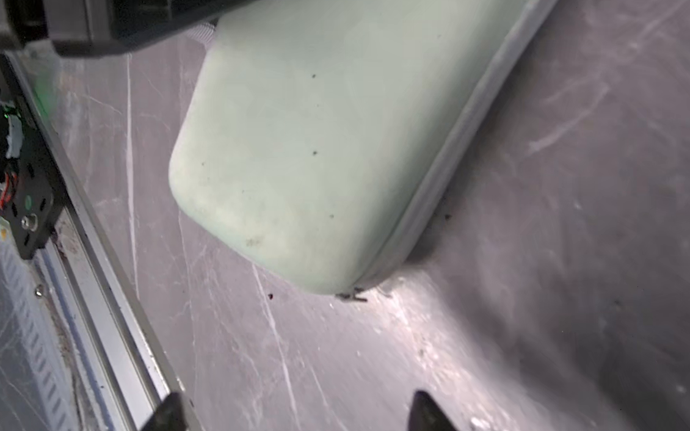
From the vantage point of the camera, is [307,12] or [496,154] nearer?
[307,12]

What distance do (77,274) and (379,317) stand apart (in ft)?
0.78

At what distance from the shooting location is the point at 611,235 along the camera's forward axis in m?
0.14

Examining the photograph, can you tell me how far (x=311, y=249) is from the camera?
130mm

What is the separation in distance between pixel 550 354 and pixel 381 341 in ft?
0.18

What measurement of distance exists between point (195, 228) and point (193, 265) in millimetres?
20

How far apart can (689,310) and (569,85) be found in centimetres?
6.6

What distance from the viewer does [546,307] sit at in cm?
14.3

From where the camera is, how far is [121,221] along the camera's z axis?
25.7 centimetres

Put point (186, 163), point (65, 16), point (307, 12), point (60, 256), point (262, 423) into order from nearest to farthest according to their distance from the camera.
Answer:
1. point (65, 16)
2. point (307, 12)
3. point (186, 163)
4. point (262, 423)
5. point (60, 256)

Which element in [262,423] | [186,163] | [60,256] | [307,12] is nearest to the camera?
[307,12]

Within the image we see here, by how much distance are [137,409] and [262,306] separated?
0.398ft

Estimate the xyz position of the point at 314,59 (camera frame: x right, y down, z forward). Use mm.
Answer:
(-10, -45, 122)

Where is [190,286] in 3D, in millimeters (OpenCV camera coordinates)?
(-87, 37, 223)

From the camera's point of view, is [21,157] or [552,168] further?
[21,157]

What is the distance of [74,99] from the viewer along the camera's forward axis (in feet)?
0.96

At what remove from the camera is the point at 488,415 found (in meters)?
0.15

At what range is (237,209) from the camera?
136 mm

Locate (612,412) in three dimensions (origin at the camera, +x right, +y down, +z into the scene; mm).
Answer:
(75, 52, 136)

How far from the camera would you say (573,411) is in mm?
141

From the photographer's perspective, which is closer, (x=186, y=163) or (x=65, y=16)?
(x=65, y=16)

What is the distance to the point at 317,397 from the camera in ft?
0.60
